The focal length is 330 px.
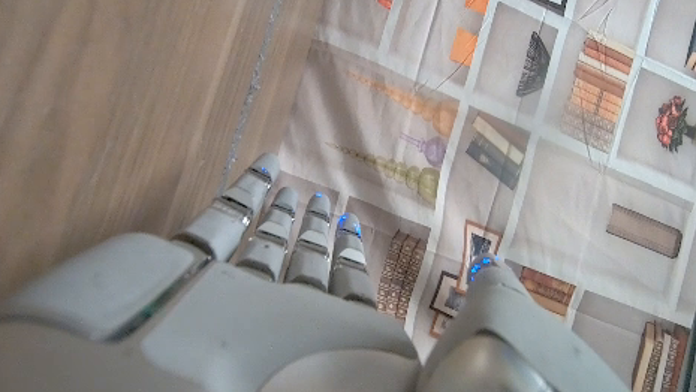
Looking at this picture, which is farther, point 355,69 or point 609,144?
point 609,144

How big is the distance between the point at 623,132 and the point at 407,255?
455 millimetres

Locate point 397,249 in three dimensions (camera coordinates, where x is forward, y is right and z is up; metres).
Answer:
(0.566, 0.084, -0.084)

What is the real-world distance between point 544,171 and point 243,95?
1.779 ft

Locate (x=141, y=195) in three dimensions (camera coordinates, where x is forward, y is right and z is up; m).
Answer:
(0.157, -0.096, 0.000)

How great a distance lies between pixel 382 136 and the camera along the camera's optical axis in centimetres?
56.2

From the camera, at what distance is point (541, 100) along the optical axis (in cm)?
59.7

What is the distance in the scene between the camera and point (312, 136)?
56.1 cm

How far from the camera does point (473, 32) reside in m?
0.59

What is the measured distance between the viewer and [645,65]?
2.037ft

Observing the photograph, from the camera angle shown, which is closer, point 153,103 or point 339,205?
point 153,103

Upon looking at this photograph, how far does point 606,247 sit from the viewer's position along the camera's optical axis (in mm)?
605

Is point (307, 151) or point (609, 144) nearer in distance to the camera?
point (307, 151)

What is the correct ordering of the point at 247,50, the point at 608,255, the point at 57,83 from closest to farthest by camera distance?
1. the point at 57,83
2. the point at 247,50
3. the point at 608,255

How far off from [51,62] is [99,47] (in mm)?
18

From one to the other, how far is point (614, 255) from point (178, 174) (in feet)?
2.38

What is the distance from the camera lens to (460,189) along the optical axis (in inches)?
22.80

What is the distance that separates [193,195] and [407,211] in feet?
1.29

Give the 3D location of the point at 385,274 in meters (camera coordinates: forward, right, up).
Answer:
(0.575, 0.065, -0.126)

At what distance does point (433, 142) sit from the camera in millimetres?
575

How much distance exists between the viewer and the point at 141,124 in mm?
141

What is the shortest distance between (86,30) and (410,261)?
522mm

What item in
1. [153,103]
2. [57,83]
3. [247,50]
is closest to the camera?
[57,83]
